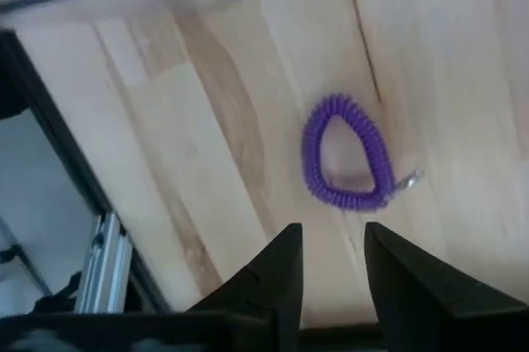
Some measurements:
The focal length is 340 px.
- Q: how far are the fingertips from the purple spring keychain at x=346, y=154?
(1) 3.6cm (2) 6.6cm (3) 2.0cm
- 2
